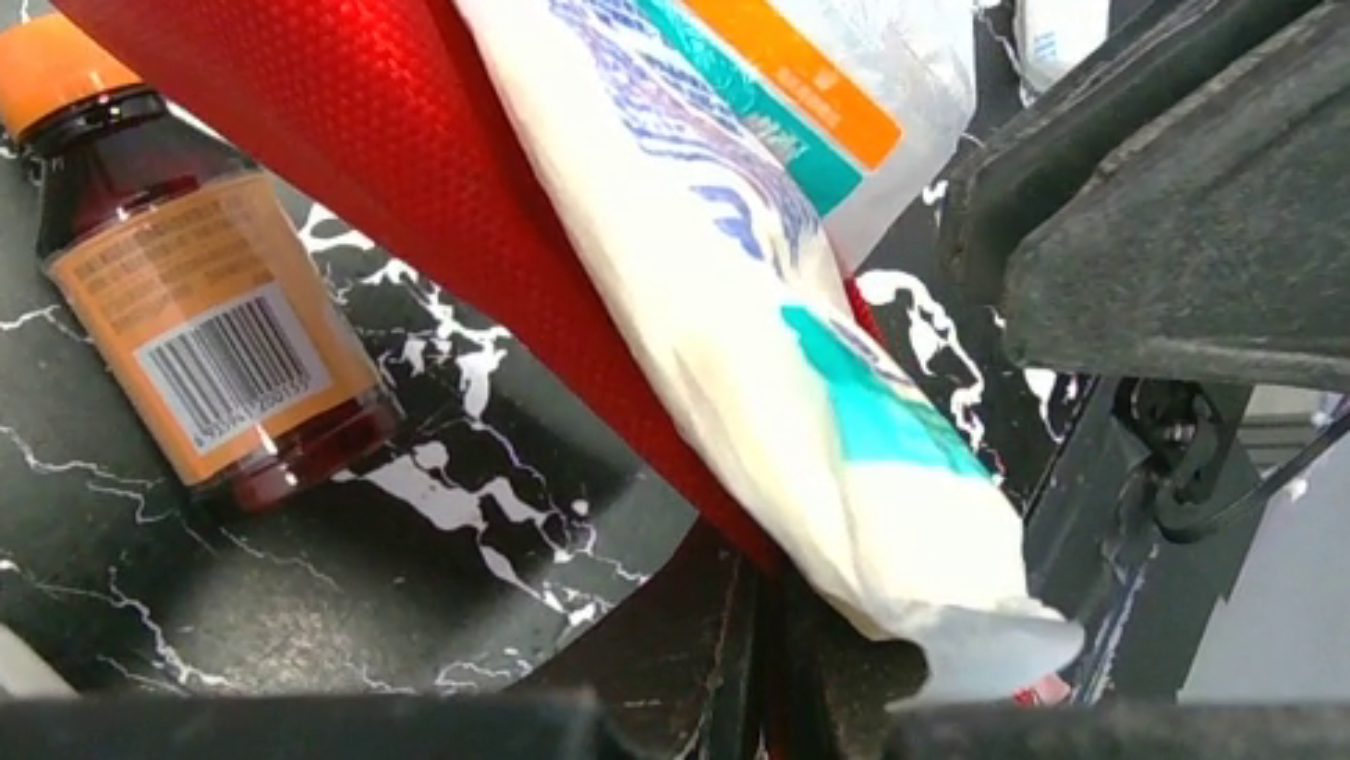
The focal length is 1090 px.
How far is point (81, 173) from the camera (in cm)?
19.8
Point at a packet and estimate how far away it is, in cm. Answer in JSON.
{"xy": [705, 248], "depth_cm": 10.0}
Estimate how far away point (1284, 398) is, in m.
0.505
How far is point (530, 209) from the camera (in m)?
0.098
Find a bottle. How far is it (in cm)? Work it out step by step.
Location: (170, 245)
Opposite edges: (25, 24), (323, 478)
Size in the image = √((323 − 25)² + (478 − 24)²) = 543 px
True size ≈ 9.8 cm
Distance from the camera = focal length × true size / size in the image = 1090 × 9.8 / 543 = 19.7 cm
